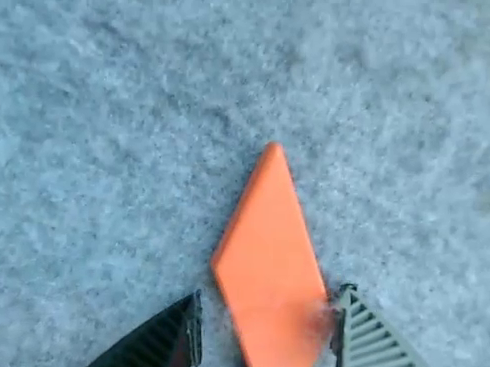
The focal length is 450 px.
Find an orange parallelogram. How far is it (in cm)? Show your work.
Position in the image: (271, 281)
Edge pixels: (223, 301), (320, 271)
Span in the image = √((320 − 223)² + (301 − 271)²) = 102 px
True span ≈ 2.5 cm
Distance from the camera = focal length × true span ÷ span in the image = 450 × 2.5 ÷ 102 = 11.0 cm
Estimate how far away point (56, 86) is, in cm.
10.8
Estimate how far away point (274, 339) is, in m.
0.12
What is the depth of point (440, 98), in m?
0.12
